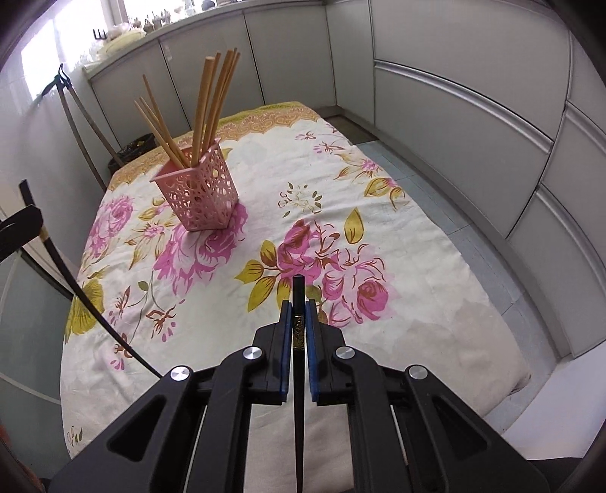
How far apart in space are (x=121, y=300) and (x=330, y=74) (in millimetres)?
1310

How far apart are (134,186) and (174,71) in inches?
29.89

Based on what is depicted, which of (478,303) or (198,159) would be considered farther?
(198,159)

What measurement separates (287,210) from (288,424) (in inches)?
9.70

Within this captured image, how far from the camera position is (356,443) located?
0.043 metres

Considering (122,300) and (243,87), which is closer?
(122,300)

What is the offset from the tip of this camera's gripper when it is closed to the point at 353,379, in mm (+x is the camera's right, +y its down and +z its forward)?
(16, 3, -66)

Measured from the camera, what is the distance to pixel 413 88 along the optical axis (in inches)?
22.25

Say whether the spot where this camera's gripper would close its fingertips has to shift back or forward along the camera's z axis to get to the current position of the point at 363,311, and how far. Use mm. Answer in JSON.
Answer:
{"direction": "forward", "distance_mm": 74}

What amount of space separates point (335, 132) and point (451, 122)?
1.316 feet

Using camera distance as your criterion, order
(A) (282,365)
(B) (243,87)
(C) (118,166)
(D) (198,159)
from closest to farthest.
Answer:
(A) (282,365)
(D) (198,159)
(C) (118,166)
(B) (243,87)

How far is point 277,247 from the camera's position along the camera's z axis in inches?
10.53

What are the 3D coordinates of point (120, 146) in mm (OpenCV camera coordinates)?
(-927, -544, 855)

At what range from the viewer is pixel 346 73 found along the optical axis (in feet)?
2.871

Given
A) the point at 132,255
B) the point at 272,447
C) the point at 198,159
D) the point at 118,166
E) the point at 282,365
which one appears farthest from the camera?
the point at 118,166

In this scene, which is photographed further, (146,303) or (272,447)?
(146,303)

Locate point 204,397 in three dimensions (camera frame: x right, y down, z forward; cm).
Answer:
(-3.1, 4.8, 6.1)

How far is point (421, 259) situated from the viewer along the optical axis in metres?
0.223

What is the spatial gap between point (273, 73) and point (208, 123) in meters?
0.994

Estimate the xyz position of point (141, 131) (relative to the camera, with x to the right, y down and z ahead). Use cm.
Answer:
(-79.1, -60.1, 85.8)

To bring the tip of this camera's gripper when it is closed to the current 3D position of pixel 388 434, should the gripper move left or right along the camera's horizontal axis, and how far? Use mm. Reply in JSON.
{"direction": "right", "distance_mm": 21}

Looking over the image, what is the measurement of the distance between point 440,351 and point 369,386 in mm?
153

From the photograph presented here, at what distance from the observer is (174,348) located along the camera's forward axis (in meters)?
0.203

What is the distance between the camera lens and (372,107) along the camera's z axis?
0.847 m

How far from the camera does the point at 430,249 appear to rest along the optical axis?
0.751ft

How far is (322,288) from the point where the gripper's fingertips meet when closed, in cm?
9.9

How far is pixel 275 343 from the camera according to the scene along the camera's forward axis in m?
0.083
